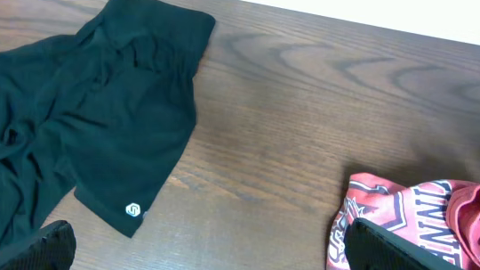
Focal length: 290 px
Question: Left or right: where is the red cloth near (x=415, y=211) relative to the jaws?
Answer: right

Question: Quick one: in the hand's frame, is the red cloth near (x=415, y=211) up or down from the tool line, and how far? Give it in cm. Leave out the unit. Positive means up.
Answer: -15.6

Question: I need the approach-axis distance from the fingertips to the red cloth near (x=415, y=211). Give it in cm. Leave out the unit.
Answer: 18.8

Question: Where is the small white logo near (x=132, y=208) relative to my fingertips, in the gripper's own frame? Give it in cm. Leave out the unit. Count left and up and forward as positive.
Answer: (+10.5, -18.9, +23.1)

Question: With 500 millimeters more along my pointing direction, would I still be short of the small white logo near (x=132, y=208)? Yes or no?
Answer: no

